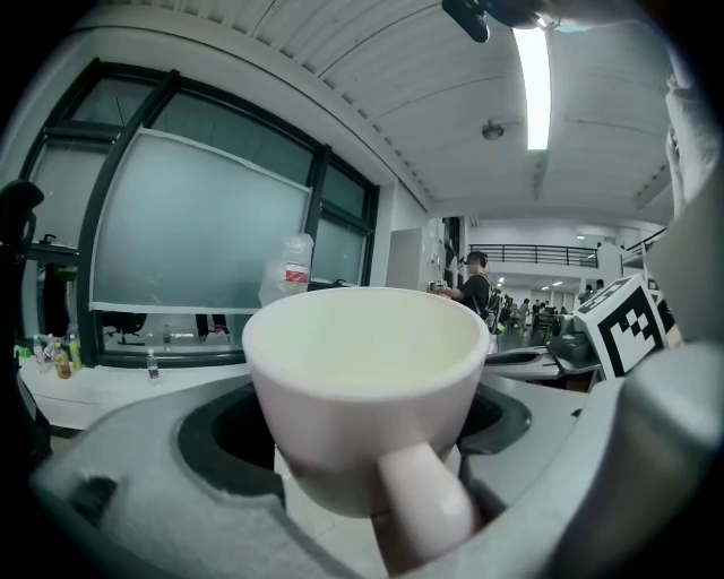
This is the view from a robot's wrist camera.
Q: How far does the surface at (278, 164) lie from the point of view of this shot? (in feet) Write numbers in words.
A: Four feet.
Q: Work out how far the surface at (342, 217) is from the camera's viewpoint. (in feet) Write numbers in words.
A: Six feet.
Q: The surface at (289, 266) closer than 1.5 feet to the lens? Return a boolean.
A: False
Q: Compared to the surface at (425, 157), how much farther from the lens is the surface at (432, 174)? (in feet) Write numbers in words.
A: One foot.
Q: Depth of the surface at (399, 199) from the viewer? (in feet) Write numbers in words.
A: Seven feet.
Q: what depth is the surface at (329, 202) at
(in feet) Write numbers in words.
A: Five feet.
